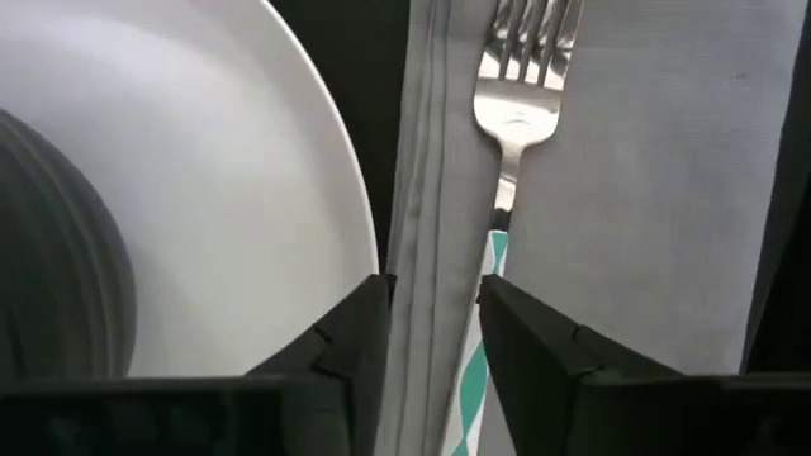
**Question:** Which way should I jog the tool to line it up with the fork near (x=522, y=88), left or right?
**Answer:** right

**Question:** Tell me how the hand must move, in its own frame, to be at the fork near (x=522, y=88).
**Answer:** 0.029 m right, 0.050 m up and 0.049 m forward

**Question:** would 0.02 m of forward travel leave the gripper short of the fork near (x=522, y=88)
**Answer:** yes

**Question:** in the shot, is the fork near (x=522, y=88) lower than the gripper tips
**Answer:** no

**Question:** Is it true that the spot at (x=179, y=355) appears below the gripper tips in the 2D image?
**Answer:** yes

